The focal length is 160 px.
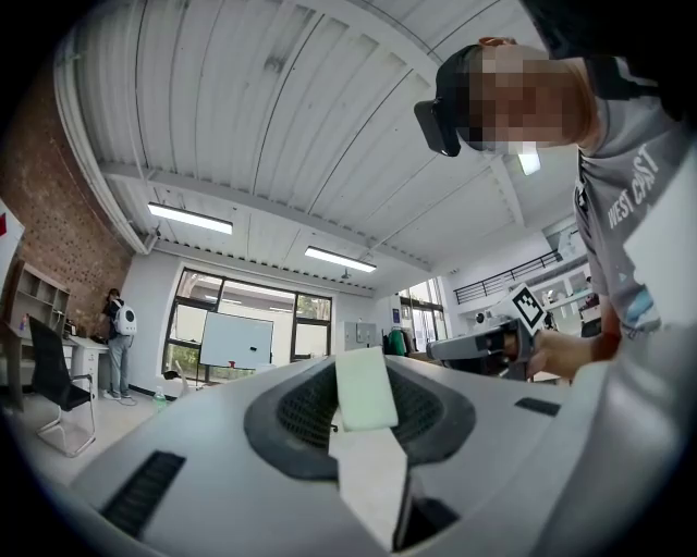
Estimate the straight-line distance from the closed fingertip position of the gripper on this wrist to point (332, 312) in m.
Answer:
4.163

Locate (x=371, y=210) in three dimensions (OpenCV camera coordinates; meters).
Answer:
(0.262, -0.877, 2.042)

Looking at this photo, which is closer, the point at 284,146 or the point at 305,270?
the point at 284,146

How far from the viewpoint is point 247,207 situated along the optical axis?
63.51 inches

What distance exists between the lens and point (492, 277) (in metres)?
6.408

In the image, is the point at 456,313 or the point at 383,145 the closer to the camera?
the point at 383,145

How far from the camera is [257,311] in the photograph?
3337 mm

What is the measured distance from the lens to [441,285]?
306.77 inches

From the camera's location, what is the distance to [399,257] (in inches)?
111.13

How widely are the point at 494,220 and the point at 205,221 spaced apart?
4.037m

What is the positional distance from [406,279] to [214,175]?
3.962 metres

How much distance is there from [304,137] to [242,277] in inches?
122.37

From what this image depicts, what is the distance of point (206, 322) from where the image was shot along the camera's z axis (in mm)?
2169

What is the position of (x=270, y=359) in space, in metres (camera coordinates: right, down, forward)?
(-1.437, 1.458, 2.560)

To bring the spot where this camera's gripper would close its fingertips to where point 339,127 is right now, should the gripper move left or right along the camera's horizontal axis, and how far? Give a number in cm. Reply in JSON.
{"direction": "left", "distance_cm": 11.5}

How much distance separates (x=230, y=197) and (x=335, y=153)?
1.262 m

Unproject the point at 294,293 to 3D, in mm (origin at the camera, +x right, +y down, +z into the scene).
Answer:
(-1416, 389, 3930)

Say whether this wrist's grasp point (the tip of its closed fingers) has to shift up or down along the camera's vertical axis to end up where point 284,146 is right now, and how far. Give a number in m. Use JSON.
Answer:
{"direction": "up", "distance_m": 1.278}

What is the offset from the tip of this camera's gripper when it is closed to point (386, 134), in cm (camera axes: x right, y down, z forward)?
(29.4, -132.1, 105.1)

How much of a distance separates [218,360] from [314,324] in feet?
7.252

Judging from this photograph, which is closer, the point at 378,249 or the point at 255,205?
the point at 255,205

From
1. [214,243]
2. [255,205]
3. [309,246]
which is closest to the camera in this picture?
[255,205]

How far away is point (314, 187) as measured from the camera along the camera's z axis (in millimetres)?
1691

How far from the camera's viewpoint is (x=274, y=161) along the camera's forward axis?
1354mm

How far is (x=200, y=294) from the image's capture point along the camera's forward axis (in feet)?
8.886

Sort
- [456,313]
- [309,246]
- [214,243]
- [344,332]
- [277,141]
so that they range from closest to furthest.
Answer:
[277,141], [309,246], [214,243], [344,332], [456,313]

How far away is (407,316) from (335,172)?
550.8 centimetres
